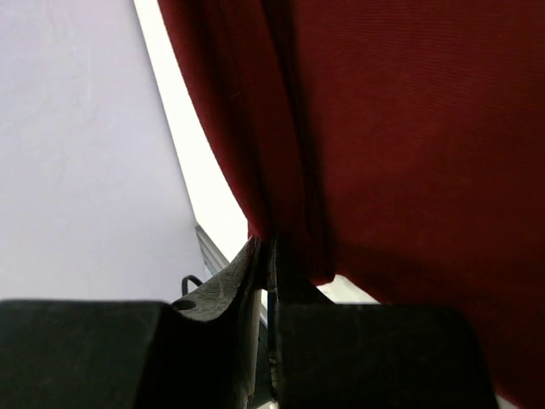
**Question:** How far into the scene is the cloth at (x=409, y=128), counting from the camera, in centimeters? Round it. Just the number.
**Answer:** 9

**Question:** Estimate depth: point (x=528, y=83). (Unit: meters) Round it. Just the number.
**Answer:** 0.06

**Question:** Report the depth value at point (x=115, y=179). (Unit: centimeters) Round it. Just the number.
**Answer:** 51

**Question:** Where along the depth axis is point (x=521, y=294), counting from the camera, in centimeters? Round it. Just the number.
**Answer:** 7

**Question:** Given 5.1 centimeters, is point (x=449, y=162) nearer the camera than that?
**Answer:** Nope

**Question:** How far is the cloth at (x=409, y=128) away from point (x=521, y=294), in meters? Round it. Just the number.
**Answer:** 0.05

